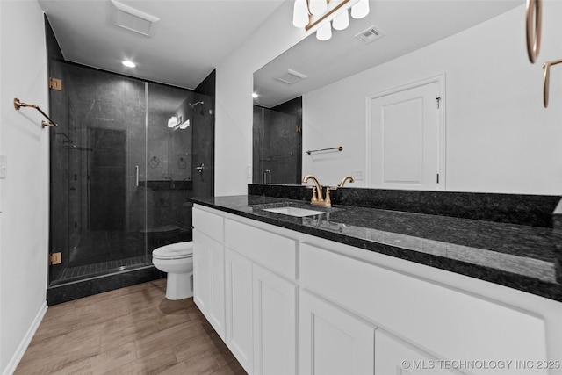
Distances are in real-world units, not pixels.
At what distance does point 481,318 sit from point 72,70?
3.50 m

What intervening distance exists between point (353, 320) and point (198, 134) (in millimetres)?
2951

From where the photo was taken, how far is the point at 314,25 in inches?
61.8

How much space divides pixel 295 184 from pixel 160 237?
208 cm

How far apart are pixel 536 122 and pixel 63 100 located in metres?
3.33

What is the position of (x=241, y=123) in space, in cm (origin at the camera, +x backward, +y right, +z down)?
(-232, -37, -60)

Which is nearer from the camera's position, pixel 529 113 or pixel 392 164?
pixel 529 113

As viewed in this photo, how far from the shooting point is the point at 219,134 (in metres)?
2.73

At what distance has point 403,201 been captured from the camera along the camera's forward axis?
1.12 meters

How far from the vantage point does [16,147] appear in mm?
1434

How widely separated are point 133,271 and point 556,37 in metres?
3.12

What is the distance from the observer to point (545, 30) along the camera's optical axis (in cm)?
75

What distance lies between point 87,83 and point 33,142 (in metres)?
1.25

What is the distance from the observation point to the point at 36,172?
1.79m

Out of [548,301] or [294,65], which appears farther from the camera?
[294,65]

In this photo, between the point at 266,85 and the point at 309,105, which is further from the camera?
the point at 266,85

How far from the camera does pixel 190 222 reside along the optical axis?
10.2ft

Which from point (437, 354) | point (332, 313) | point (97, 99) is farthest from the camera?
point (97, 99)

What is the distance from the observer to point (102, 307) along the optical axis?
6.57 ft

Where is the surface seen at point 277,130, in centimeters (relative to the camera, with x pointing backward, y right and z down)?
(-194, -3, -45)

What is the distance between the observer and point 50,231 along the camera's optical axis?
83.1 inches

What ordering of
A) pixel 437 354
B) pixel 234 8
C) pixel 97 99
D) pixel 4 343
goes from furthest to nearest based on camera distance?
pixel 97 99
pixel 234 8
pixel 4 343
pixel 437 354

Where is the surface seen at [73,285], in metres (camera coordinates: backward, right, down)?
(-2.12, -1.79, 0.85)
